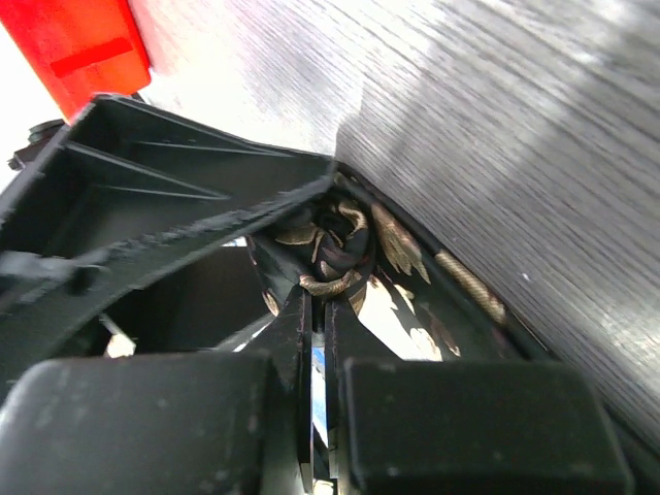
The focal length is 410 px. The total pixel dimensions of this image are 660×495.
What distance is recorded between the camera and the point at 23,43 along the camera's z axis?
25.2cm

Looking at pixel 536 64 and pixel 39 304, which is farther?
pixel 39 304

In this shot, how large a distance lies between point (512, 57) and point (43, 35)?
304 millimetres

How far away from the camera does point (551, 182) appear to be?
3.10 inches

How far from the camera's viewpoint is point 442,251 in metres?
0.12

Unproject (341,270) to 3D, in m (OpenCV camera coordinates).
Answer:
(0.003, 0.008, 0.132)

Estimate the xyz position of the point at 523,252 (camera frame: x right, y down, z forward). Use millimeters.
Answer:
(45, 1, 95)

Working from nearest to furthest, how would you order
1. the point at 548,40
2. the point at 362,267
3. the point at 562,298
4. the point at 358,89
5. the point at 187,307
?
the point at 548,40 < the point at 562,298 < the point at 358,89 < the point at 362,267 < the point at 187,307

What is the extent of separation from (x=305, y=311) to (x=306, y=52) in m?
0.08

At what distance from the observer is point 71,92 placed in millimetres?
291

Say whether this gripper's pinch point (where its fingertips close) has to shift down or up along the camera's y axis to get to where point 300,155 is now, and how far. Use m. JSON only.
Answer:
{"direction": "up", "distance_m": 0.049}

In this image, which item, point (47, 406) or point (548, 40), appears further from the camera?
point (548, 40)

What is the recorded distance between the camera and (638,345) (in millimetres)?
82

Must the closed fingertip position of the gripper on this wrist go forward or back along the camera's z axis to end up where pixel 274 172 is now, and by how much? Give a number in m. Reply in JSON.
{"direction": "back", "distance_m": 0.018}

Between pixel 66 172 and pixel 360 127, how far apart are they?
3.53 inches

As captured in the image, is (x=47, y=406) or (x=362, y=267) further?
(x=362, y=267)

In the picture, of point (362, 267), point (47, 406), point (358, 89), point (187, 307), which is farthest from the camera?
point (187, 307)

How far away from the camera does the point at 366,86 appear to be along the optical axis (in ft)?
0.36

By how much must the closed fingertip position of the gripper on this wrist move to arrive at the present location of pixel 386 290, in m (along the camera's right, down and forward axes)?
(0.025, -0.001, 0.013)

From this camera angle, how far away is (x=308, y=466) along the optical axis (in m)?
0.07

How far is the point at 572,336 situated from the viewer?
96 millimetres

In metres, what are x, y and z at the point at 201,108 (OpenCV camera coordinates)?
(-0.087, -0.092, 0.268)

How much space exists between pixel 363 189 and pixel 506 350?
0.07 metres

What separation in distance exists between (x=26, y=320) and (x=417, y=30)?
112 millimetres

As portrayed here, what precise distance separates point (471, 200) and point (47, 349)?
0.12 meters

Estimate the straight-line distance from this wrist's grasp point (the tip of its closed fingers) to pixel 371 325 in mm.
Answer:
63

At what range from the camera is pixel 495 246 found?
4.01 inches
